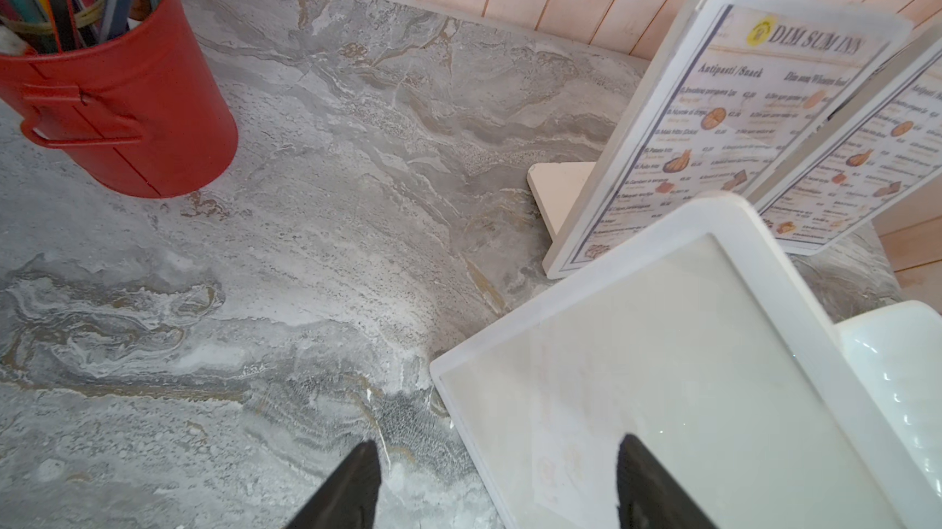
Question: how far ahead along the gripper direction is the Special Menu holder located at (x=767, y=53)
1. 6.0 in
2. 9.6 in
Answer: 1

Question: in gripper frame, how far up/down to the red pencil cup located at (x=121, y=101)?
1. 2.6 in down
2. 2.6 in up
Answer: 2

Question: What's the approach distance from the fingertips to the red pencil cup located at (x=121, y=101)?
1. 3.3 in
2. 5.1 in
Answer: 2

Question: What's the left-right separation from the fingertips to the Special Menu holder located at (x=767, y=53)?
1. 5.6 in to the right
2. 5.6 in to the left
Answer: 1

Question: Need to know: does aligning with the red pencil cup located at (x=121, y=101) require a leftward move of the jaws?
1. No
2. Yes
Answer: 2

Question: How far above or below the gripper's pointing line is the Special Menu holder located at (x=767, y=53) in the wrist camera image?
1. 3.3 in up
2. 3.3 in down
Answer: 1

